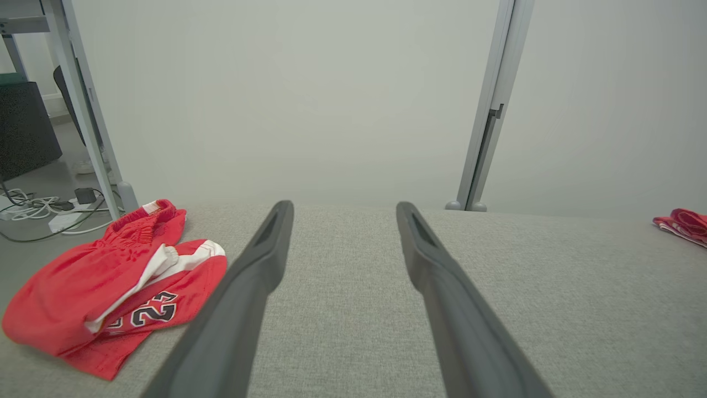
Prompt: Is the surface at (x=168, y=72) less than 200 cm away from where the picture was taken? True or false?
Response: true

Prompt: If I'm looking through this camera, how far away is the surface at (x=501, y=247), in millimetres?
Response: 343

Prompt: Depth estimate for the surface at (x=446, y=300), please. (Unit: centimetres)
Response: 7

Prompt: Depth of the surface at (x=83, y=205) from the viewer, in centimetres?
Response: 106

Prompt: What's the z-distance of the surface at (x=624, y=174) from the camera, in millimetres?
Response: 670

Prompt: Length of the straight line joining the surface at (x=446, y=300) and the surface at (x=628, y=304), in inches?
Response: 13

